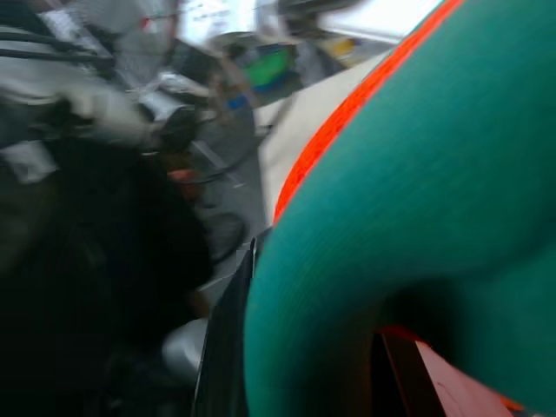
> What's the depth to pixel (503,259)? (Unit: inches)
Estimated at 2.3 in.
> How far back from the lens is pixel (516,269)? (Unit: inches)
2.3 in from the camera.
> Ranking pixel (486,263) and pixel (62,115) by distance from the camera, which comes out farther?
That's pixel (62,115).
